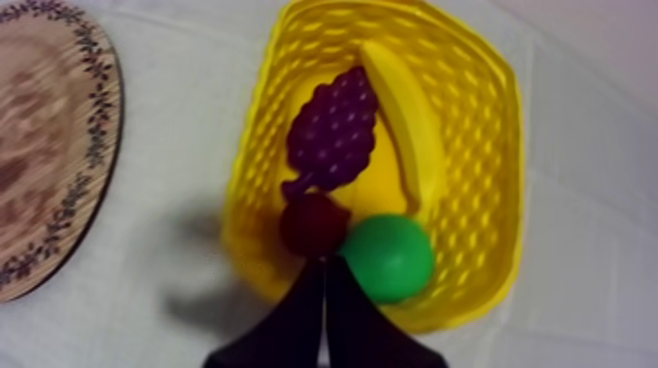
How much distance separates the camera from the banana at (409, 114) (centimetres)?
29.3 centimetres.
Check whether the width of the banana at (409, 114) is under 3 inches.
Yes.
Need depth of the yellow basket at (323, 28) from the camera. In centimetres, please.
26.1 centimetres.
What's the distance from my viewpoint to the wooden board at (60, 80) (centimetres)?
26.0 centimetres.
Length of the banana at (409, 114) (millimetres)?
127 millimetres.
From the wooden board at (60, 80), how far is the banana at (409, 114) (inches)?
12.0 inches.
